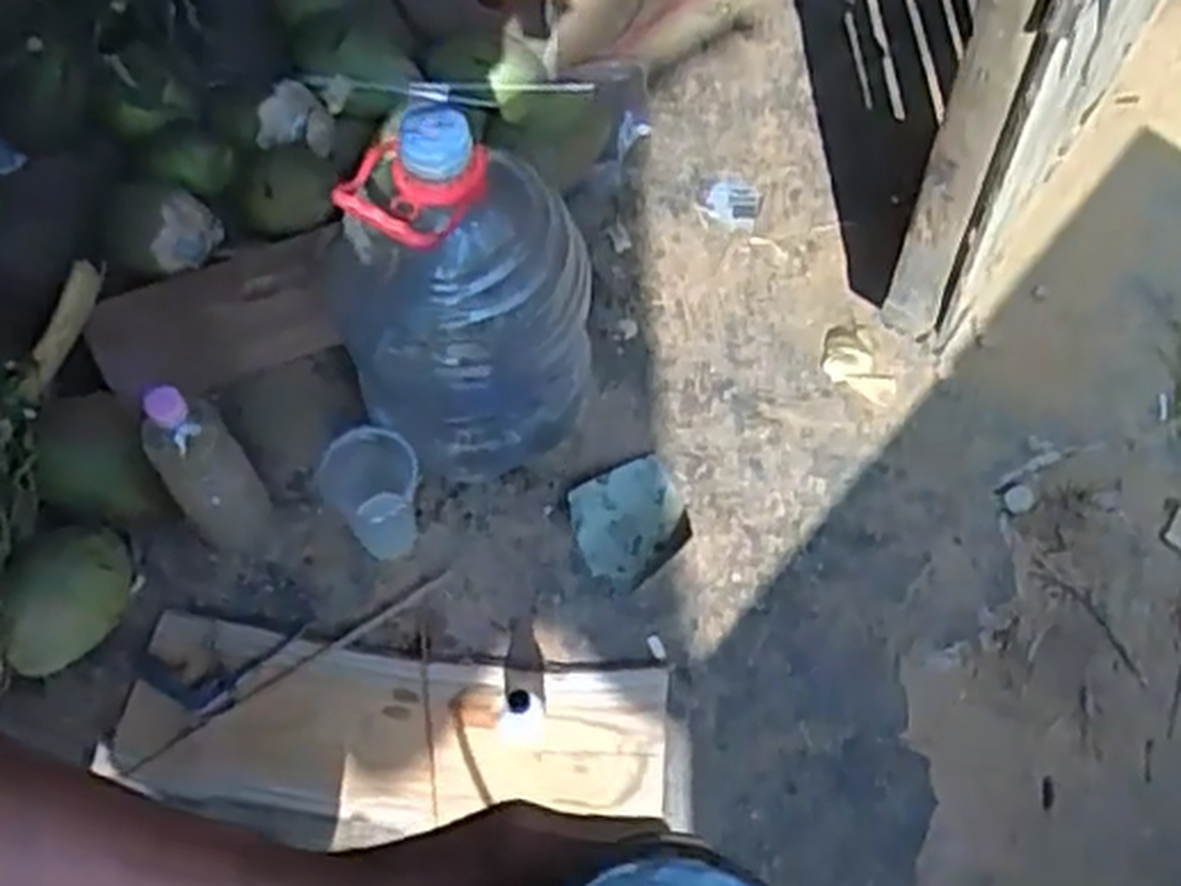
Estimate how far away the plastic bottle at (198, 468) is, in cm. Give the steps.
Opposite edges: (155, 387), (256, 548)
True span: about 18.5 cm
Span in the image = sqrt((256 - 155)^2 + (548 - 387)^2) = 190 px
Focal length: about 1270 px
Distance = focal length * true span / span in the image = 1270 * 18.5 / 190 = 123.7 cm
